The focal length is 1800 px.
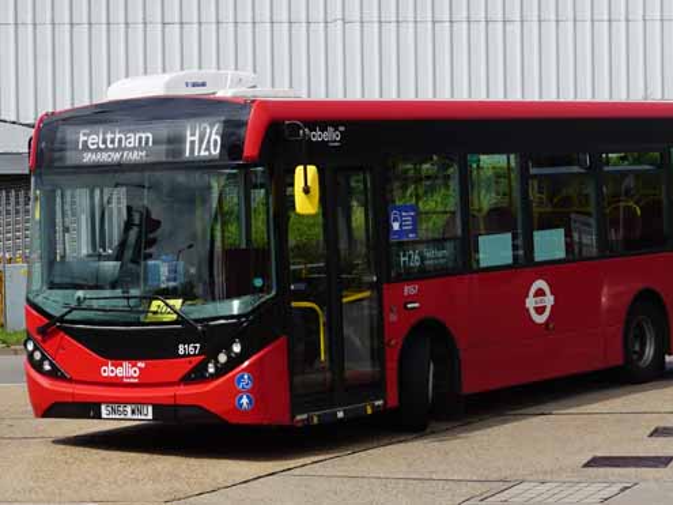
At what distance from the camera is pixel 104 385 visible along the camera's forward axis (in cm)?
1415

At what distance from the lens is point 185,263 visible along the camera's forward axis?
13.8 m

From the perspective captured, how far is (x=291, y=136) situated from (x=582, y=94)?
28147mm

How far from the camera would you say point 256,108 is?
13948 millimetres

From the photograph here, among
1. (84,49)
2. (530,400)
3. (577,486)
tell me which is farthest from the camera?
(84,49)

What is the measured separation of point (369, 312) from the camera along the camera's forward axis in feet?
48.1

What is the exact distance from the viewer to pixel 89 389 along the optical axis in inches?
559

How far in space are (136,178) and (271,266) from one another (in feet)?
4.54

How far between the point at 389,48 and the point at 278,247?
91.1ft

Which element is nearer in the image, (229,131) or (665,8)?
(229,131)

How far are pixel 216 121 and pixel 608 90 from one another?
28.5 m

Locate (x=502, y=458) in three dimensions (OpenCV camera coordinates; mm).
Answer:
(1237, 1531, 13420)

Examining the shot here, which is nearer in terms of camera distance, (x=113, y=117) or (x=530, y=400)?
(x=113, y=117)

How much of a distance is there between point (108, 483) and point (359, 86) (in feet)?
96.0

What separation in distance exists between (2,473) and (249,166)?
2927 mm

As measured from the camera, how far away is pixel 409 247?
599 inches

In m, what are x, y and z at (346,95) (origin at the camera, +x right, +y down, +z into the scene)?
(0.21, -3.51, 40.44)

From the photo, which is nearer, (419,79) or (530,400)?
(530,400)

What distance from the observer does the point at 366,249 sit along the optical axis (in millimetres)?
14694

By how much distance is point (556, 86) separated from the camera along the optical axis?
4136 centimetres

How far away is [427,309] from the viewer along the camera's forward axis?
15.4m

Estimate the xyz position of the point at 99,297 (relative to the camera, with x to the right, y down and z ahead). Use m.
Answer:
(-1.85, 0.35, 14.19)

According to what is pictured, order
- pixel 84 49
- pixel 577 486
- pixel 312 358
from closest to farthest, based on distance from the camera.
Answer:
pixel 577 486 < pixel 312 358 < pixel 84 49
